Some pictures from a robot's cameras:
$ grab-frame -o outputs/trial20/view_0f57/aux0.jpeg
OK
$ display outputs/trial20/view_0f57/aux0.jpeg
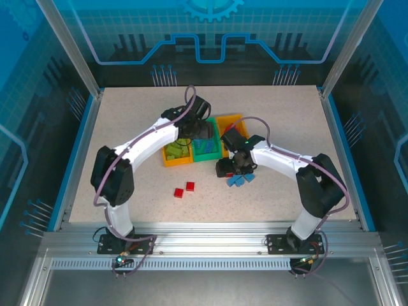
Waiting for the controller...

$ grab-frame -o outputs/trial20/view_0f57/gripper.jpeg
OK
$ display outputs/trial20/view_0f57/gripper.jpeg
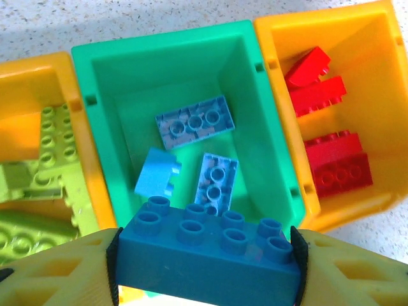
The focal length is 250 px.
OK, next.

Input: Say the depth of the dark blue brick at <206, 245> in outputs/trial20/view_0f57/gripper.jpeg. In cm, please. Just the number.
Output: 8.1
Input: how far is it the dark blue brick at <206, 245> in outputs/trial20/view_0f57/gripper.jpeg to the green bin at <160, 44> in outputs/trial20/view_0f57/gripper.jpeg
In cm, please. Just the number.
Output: 13.0
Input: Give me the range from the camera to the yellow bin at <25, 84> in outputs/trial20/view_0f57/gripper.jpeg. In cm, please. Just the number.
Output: 15.8
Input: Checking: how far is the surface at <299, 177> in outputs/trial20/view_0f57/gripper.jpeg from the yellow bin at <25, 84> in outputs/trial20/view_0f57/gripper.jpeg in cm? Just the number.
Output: 19.0
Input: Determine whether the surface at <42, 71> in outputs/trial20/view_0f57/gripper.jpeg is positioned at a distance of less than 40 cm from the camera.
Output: Yes.
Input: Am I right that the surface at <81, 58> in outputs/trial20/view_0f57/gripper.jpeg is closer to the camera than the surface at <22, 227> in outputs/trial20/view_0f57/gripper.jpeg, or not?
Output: Yes.
